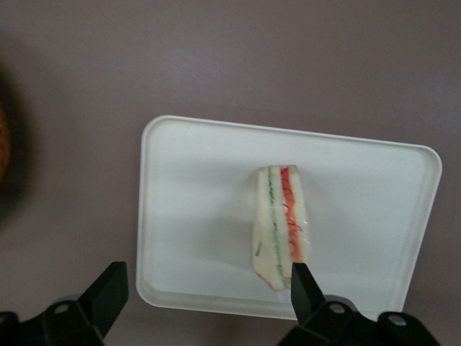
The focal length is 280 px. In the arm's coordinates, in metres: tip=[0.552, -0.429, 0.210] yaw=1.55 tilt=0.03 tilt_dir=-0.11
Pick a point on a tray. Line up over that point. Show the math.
Tray: pixel (370, 189)
Where the gripper would land: (222, 186)
Gap right in the image ≈ 0.194 m
Gap up in the image ≈ -0.005 m
Image right, in the arm's axes = (cos(yaw), sin(yaw)) = (cos(1.55), sin(1.55)) = (0.021, 1.000)
Image up, in the arm's axes = (-sin(yaw), cos(yaw)) = (-1.000, 0.021)
Move = gap right * image right + gap up * image up = 0.194 * (0.021, 1.000) + (-0.005) * (-1.000, 0.021) = (0.009, 0.194) m
Goal = tip + move = (0.552, -0.429) + (0.009, 0.194) = (0.561, -0.235) m
Distance to move = sqrt(0.009^2 + 0.194^2) = 0.194 m
Already lined up (within 0.02 m)? 0.194 >= 0.02, so no
